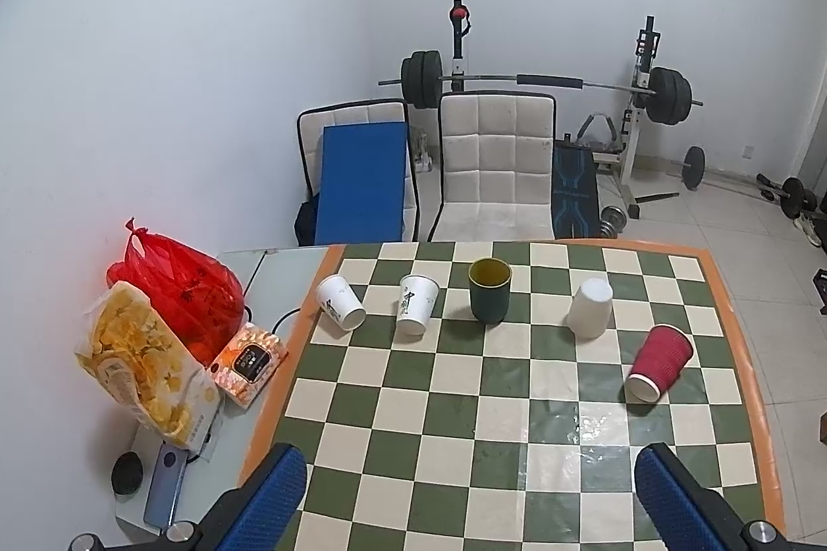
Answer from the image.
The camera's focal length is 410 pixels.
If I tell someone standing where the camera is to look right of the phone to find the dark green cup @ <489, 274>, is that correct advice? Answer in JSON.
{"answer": "yes"}
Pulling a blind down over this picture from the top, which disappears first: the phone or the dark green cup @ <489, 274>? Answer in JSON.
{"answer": "the dark green cup"}
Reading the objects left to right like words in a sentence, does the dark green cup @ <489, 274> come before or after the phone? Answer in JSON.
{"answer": "after"}
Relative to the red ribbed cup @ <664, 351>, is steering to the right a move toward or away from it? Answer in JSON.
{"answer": "toward"}
